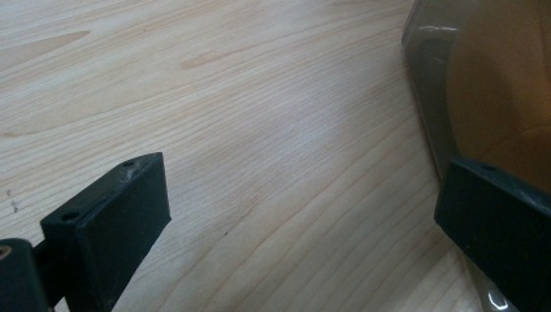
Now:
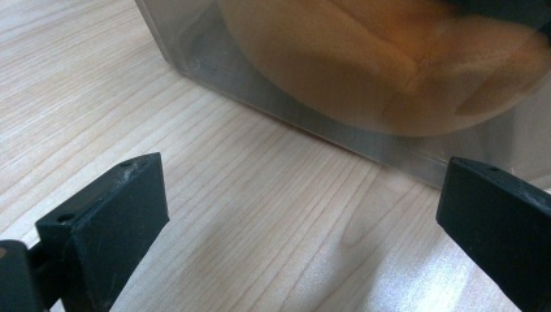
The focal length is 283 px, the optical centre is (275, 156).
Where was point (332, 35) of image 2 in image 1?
out of view
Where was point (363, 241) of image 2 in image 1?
out of view
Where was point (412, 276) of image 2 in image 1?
out of view
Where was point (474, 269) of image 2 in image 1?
out of view
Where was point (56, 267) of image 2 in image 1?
on the gripper
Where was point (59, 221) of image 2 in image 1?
on the gripper
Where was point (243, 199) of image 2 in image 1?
hidden
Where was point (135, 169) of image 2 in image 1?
on the gripper
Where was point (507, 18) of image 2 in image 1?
out of view
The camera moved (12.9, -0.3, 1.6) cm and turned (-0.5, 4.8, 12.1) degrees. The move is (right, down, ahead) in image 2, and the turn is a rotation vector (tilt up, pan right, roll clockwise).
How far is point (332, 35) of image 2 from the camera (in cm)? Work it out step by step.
In image 1: out of view, so can't triangulate
Depth: about 8.0 cm
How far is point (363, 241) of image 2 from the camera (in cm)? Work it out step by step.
In image 1: out of view, so can't triangulate
Depth: about 12.1 cm
